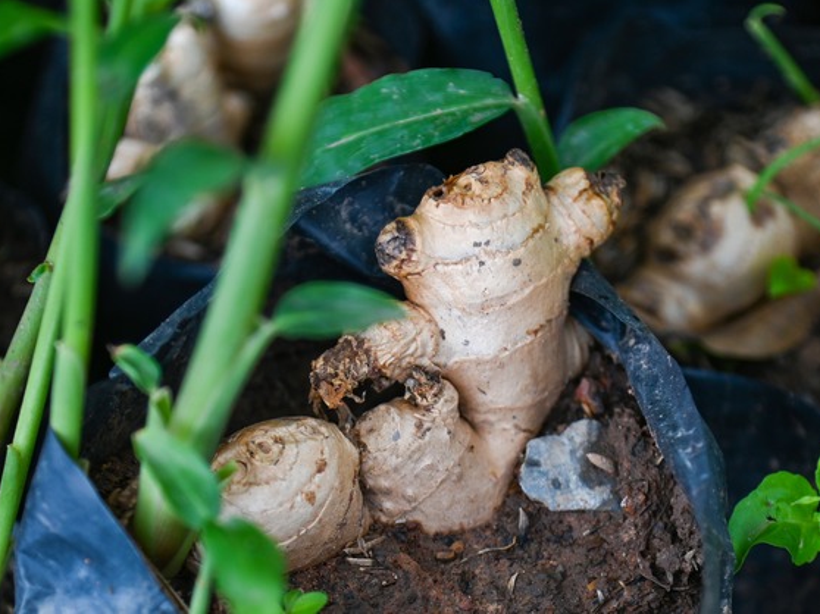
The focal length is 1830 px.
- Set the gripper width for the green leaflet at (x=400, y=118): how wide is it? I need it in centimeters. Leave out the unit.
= 2.4
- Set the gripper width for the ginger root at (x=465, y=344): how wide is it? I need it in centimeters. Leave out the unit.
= 6.8
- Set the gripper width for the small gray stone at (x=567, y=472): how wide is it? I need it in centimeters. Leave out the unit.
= 2.9
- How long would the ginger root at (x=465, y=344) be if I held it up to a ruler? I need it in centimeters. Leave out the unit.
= 13.5
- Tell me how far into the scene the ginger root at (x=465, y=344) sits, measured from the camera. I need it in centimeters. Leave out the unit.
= 54.6
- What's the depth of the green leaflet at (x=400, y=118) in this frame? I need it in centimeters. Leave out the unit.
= 55.7
